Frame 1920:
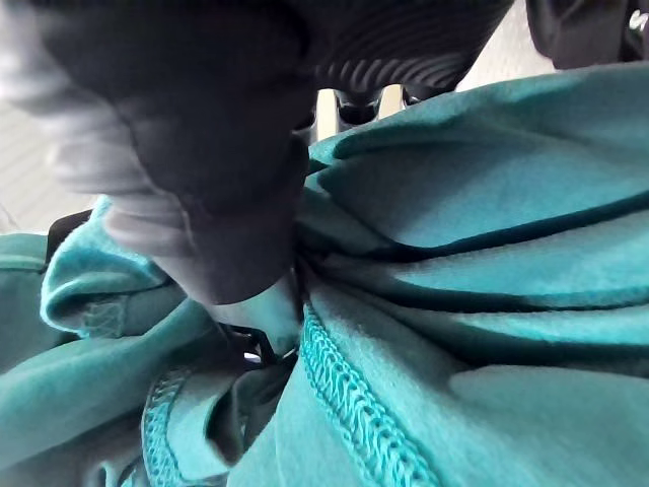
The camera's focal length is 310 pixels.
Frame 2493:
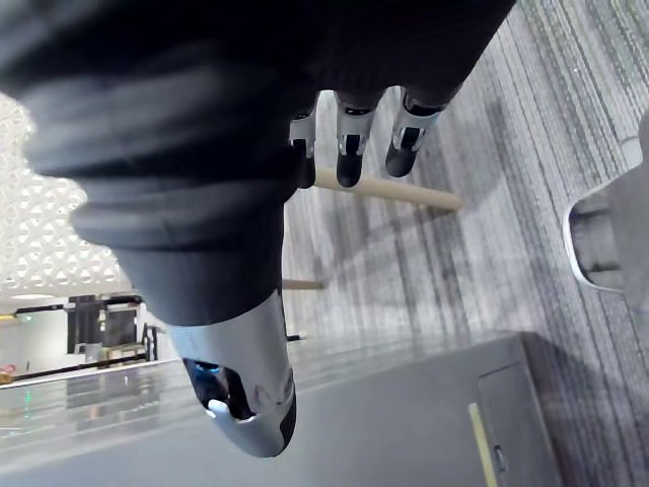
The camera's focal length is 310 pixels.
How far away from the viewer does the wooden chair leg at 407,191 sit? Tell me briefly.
Around 40.4 centimetres.
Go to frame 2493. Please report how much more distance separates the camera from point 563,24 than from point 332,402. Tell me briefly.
My estimate is 11.7 centimetres.
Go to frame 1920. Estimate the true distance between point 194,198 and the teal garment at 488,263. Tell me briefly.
Just about 6.4 centimetres.
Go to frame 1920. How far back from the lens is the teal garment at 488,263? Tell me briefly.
The camera is 6.7 centimetres from the teal garment at 488,263.
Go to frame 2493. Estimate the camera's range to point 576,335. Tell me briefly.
It's 33.5 centimetres away.
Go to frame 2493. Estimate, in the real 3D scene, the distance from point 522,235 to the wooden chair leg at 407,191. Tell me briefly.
About 15.3 centimetres apart.
